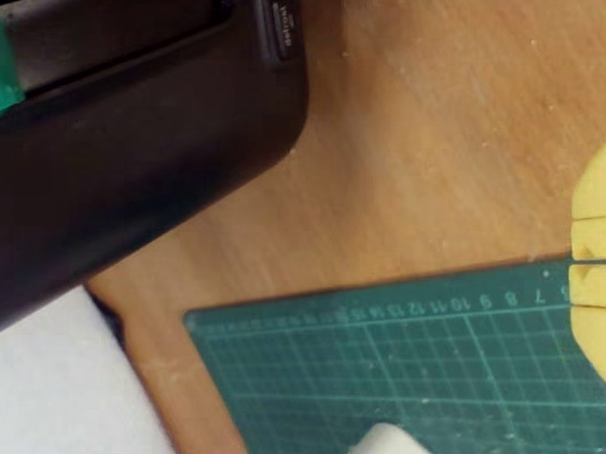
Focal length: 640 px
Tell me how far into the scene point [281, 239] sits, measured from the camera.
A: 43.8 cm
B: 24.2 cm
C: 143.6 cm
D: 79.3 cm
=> A: 43.8 cm
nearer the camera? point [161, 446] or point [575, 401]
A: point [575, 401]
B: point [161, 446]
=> A: point [575, 401]
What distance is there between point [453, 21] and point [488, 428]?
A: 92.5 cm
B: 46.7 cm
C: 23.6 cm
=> C: 23.6 cm
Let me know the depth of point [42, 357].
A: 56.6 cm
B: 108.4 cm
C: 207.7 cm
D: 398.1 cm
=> A: 56.6 cm
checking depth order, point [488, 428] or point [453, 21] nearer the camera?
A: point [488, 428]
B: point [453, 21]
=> B: point [453, 21]
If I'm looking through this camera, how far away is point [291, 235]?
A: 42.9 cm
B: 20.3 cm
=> A: 42.9 cm
